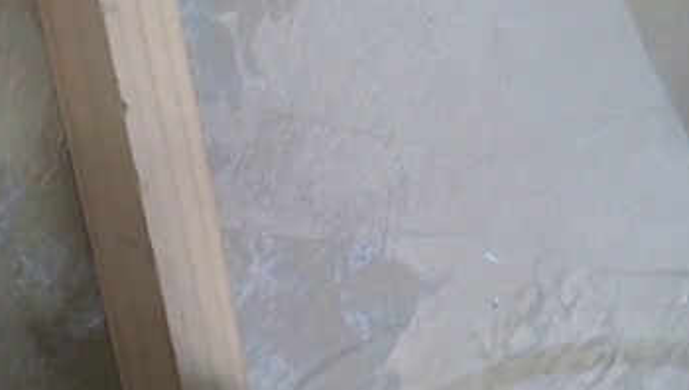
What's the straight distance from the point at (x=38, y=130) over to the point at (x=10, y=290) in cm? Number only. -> 2.8
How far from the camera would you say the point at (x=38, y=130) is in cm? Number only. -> 14.1
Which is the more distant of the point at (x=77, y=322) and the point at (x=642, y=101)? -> point at (x=642, y=101)
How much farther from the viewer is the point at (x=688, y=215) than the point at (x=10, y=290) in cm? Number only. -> 18.7
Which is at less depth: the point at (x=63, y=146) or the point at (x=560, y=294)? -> point at (x=63, y=146)
